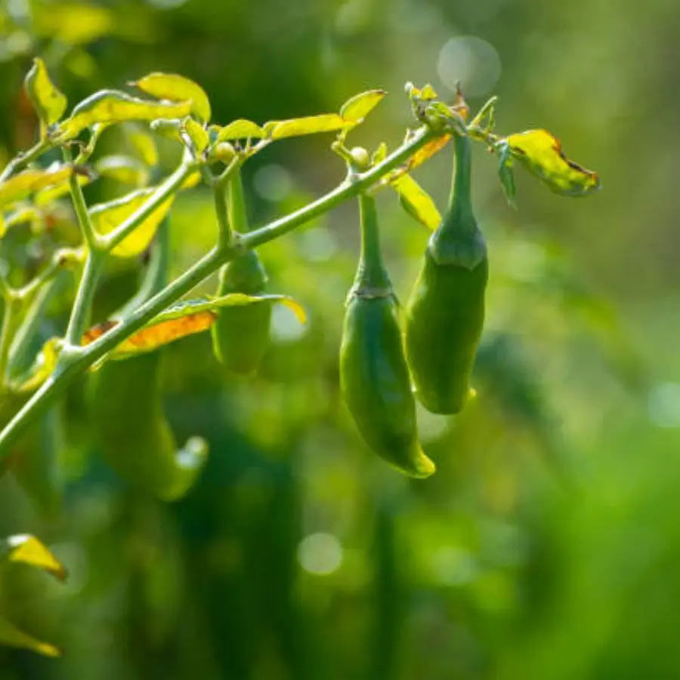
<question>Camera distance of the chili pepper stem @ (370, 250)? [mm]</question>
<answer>469 mm</answer>
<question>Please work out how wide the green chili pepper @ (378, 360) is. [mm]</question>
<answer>14 mm</answer>
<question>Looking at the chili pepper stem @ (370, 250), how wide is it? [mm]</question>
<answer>4 mm</answer>
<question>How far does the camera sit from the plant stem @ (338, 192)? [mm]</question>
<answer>437 mm</answer>
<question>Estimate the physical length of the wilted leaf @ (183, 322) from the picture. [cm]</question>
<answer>4.8 cm</answer>
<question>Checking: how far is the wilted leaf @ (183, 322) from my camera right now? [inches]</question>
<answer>18.3 in</answer>
